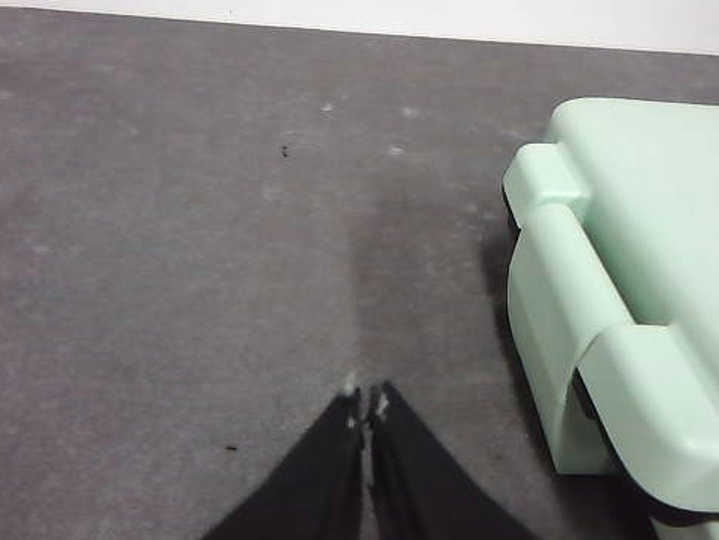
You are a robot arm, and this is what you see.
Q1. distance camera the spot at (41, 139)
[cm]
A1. 44.3 centimeters

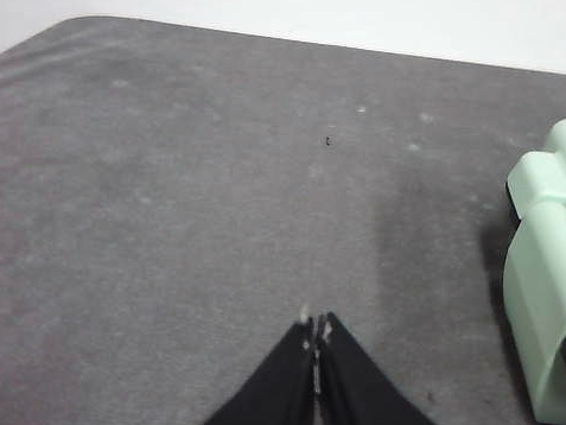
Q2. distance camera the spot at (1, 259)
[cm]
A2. 31.5 centimeters

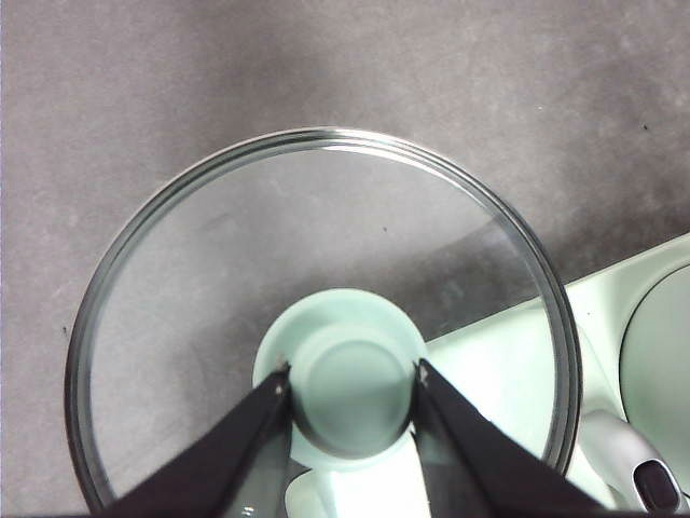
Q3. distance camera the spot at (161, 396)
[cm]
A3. 33.9 centimeters

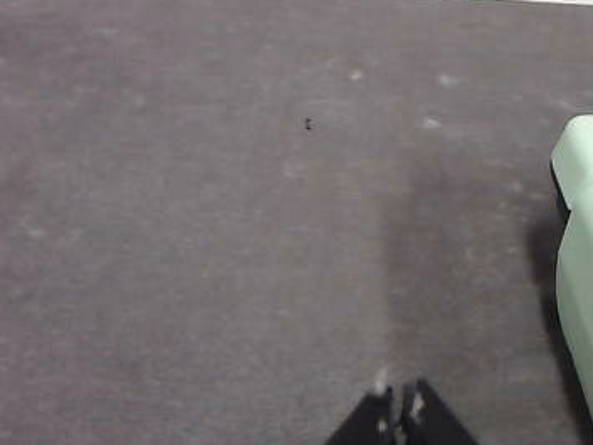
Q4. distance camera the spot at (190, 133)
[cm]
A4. 44.9 centimeters

